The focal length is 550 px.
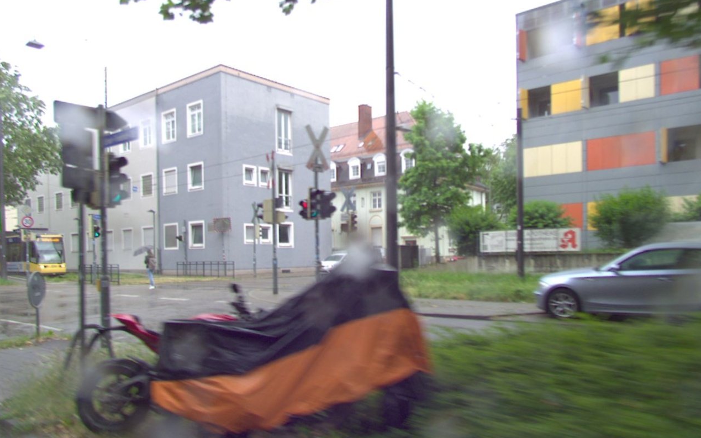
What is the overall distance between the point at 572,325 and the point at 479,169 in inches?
674

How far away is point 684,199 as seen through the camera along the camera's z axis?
23500mm

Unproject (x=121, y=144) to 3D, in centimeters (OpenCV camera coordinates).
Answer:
(-1814, -572, 4307)

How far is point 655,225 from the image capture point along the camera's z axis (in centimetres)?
1975

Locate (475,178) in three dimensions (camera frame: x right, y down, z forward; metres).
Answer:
(5.87, -1.80, 26.67)

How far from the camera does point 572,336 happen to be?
10.7 meters

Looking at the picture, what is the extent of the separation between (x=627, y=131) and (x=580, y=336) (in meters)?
17.2

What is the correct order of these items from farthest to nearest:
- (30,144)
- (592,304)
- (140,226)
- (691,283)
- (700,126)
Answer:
1. (140,226)
2. (30,144)
3. (700,126)
4. (592,304)
5. (691,283)

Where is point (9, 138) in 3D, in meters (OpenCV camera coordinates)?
(-22.78, -5.25, 35.92)

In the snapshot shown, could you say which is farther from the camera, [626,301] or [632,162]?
[632,162]

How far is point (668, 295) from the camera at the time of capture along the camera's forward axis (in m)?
9.76

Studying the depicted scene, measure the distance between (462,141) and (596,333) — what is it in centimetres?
1984

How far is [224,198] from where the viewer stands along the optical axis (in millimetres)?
35053

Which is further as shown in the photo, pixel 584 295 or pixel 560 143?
pixel 560 143

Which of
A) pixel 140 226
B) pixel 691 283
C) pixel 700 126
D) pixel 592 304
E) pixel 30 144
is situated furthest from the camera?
pixel 140 226

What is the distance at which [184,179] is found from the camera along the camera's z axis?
37543 millimetres

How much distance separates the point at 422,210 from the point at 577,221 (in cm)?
691

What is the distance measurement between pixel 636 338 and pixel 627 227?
13077 mm

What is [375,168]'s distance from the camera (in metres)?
64.0

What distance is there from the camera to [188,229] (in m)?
37.1

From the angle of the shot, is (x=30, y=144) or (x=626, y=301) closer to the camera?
(x=626, y=301)

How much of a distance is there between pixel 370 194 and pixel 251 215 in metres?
28.9

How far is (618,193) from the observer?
24961 mm
